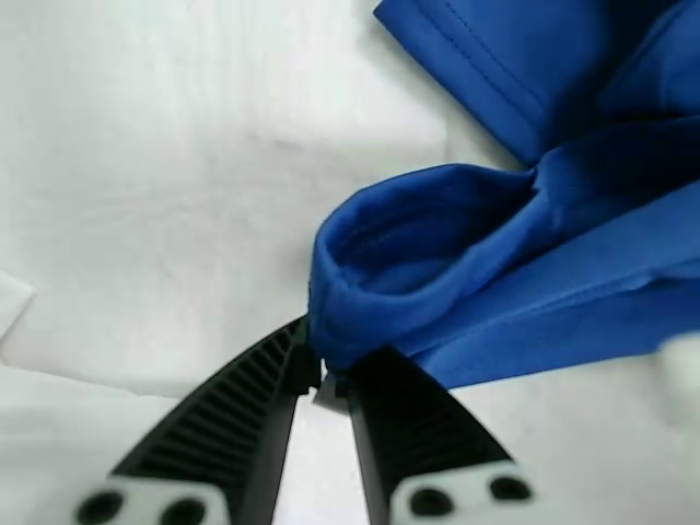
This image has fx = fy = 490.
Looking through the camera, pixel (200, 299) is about 188 mm away.
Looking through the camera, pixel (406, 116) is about 173 mm away.
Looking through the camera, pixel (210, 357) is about 191 mm away.
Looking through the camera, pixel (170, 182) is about 183 mm away.
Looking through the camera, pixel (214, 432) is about 91 mm away.
